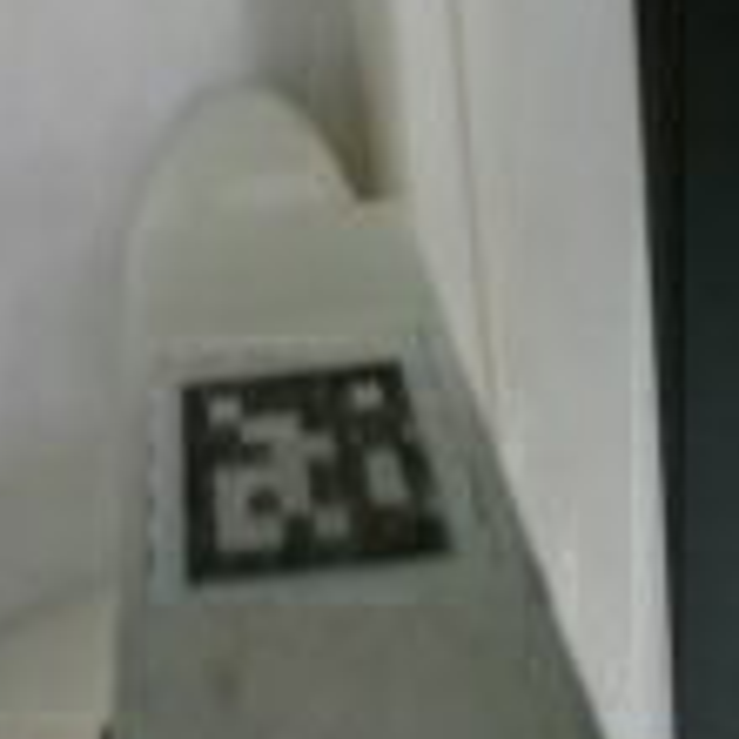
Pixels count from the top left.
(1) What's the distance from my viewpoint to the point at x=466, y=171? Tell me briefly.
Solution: The point at x=466, y=171 sits 123 mm from the camera.
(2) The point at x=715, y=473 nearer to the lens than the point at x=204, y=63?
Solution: no
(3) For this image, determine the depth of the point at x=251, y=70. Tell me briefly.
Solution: From the lens, the point at x=251, y=70 is about 139 mm away.
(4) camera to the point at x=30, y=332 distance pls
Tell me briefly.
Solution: Looking through the camera, the point at x=30, y=332 is about 139 mm away.
